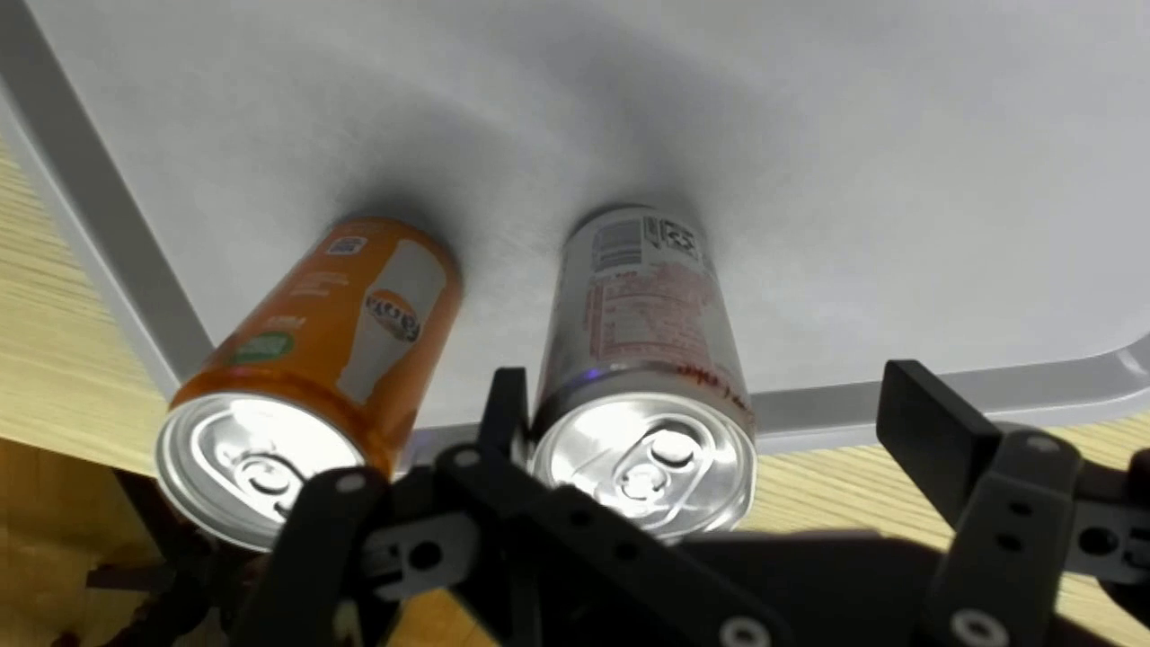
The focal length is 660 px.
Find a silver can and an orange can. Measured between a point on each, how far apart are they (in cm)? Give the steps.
Silver can: at (644, 419), depth ≈ 14.7 cm
Orange can: at (297, 405), depth ≈ 15.0 cm
Gap across the image ≈ 7.9 cm
Depth gap = 15.0 - 14.7 = 0.3 cm
Straight-line distance = sqrt(gap across the image^2 + depth gap^2) = sqrt(7.9^2 + 0.3^2) = 7.9 cm
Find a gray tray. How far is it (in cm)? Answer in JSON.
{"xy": [896, 140], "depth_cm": 21.3}
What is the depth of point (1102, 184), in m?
0.22
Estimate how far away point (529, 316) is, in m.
0.25
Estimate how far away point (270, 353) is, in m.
0.16
